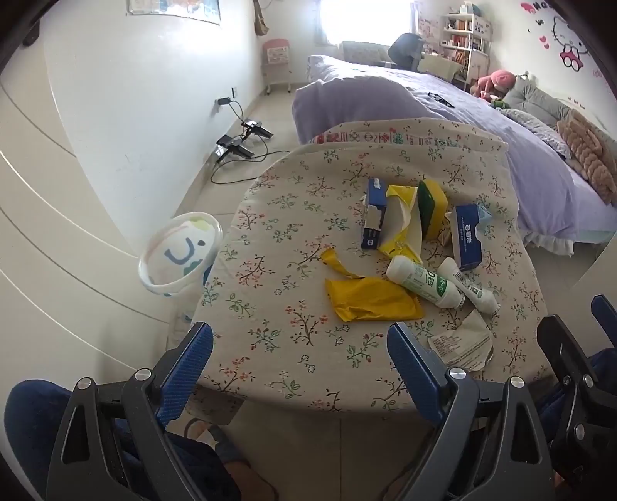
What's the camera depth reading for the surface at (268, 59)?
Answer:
83.4 in
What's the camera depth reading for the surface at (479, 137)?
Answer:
13.9 in
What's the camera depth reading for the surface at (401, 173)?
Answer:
15.4 in
